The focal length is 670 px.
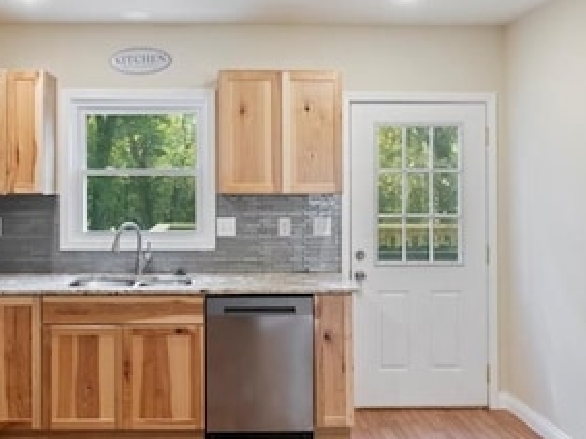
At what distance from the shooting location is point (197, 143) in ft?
14.1

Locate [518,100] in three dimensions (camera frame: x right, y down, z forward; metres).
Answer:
(1.40, -0.75, 4.31)

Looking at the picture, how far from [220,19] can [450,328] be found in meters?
2.45

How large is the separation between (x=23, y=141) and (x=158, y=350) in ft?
4.76

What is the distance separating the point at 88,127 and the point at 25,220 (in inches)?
28.2

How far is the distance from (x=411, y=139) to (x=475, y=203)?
59cm

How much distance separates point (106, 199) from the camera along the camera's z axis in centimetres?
425

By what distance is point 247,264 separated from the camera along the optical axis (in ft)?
14.1

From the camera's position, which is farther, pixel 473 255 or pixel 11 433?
pixel 473 255

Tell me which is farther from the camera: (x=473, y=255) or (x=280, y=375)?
(x=473, y=255)

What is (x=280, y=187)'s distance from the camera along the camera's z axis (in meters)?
4.04

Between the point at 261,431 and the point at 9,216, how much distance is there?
2062mm

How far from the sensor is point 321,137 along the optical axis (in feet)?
13.2

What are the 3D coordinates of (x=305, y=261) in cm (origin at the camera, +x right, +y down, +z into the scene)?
(7, 27, 435)

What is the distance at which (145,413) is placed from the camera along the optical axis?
3638 millimetres

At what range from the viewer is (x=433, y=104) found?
4429 millimetres

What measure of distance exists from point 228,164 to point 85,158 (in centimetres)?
97

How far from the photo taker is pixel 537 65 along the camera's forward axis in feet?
13.3

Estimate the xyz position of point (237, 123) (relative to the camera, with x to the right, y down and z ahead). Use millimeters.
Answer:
(-346, -581, 3994)

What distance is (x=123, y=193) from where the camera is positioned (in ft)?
14.0
